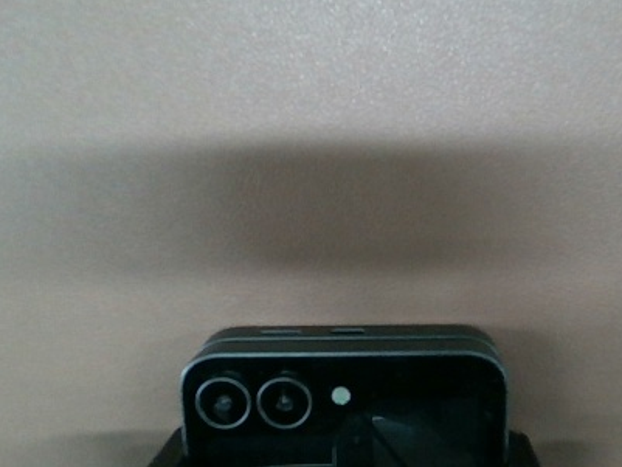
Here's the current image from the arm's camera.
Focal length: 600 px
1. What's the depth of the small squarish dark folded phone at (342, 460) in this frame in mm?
About 132 mm.
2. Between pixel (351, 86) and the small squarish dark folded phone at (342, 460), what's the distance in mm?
About 82 mm.
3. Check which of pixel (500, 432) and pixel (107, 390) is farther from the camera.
Pixel (107, 390).
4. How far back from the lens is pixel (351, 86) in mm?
About 131 mm.
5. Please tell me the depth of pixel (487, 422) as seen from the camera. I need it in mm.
About 127 mm.
